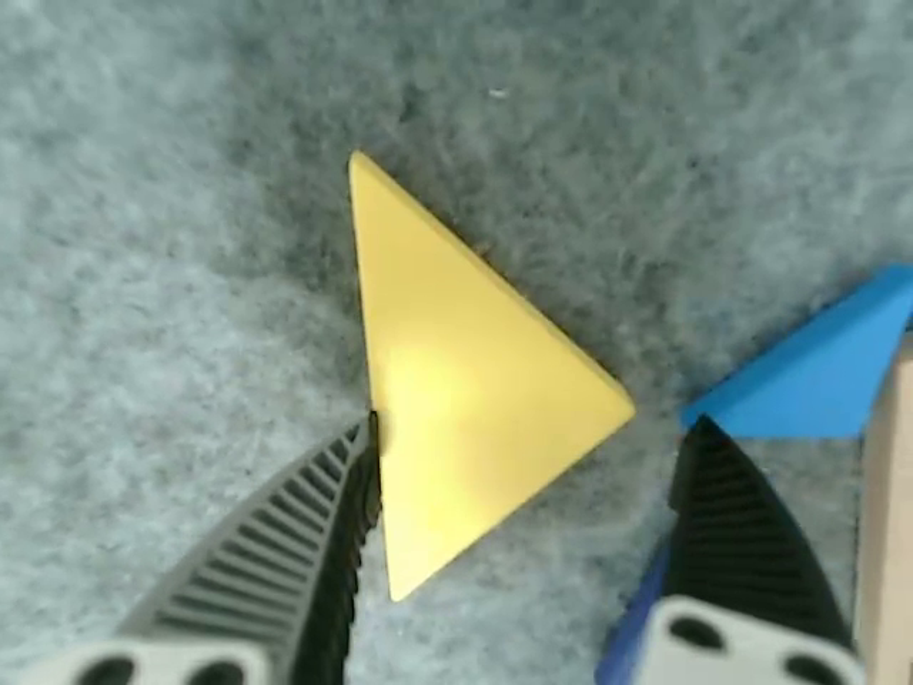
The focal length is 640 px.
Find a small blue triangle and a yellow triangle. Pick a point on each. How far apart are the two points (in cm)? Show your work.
Small blue triangle: at (813, 386), depth ≈ 12.0 cm
Yellow triangle: at (490, 403), depth ≈ 11.4 cm
Difference in the image plane ≈ 6.0 cm
Depth difference = 12.0 − 11.4 = 0.6 cm
Straight-line distance = √(difference in the image plane² + depth difference²) = √(6.0² + 0.6²) = 6.0 cm
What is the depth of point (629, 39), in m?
0.099
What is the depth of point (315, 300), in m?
0.114
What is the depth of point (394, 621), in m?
0.150
